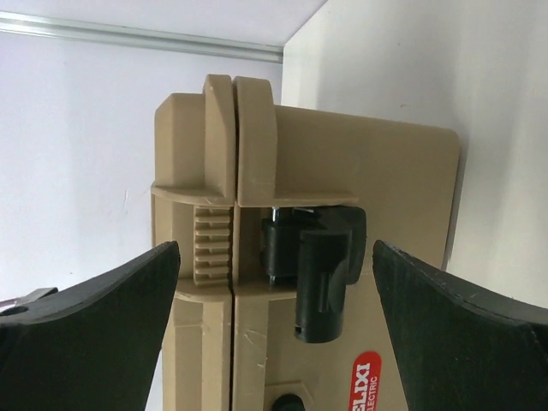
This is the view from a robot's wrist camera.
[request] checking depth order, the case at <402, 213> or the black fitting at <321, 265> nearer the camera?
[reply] The black fitting
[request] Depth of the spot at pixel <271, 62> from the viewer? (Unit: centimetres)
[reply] Approximately 76.3cm
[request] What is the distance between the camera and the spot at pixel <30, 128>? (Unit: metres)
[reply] Approximately 0.674m
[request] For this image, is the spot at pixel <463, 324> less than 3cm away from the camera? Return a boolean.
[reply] False
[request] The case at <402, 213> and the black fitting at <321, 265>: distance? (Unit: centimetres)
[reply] Approximately 10.8cm
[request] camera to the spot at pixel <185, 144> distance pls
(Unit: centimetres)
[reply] Approximately 18.9cm
